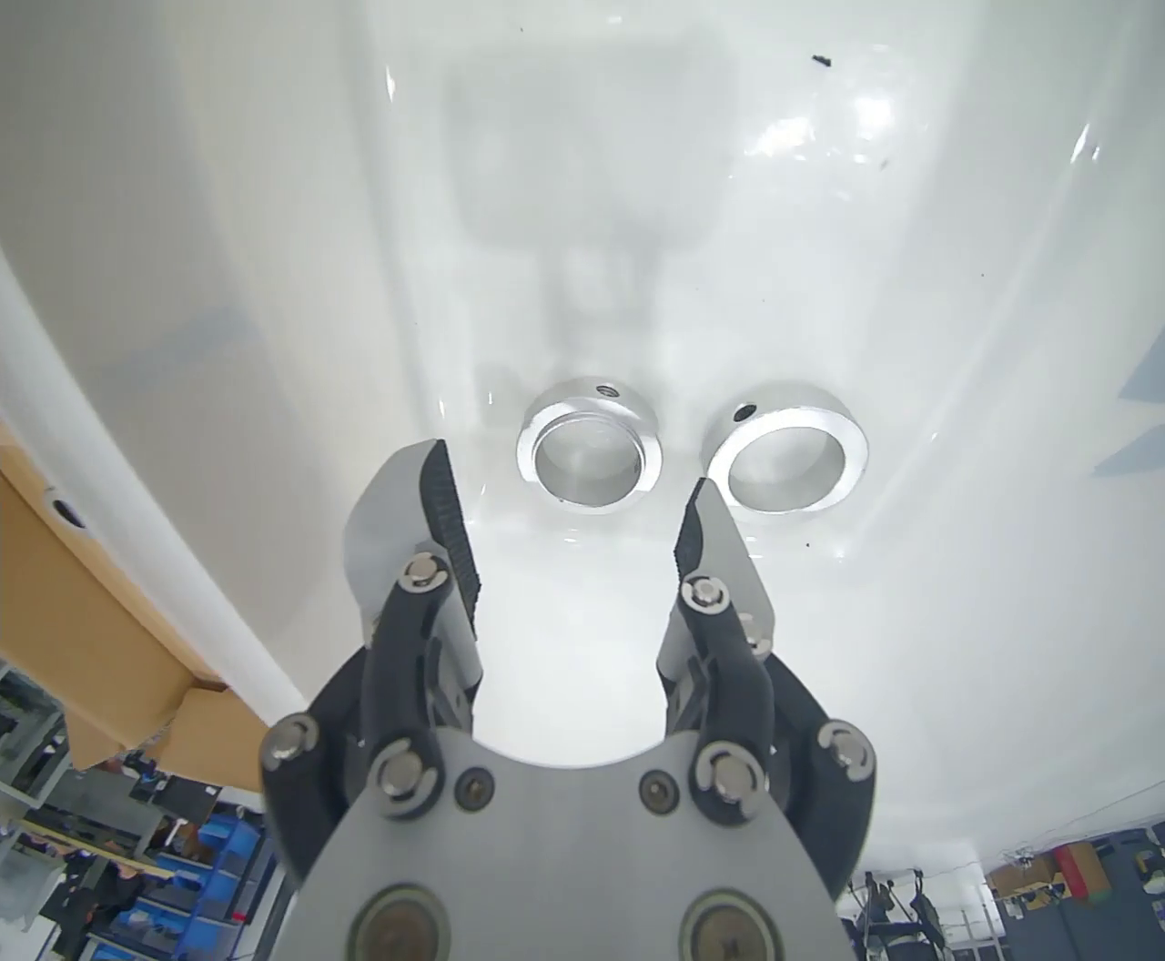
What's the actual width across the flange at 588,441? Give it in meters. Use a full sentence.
To fit around the flange at 588,441, the fingers should spread 0.046 m.
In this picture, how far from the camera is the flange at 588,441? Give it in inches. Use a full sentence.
The distance from the camera to the flange at 588,441 is 6.1 in.
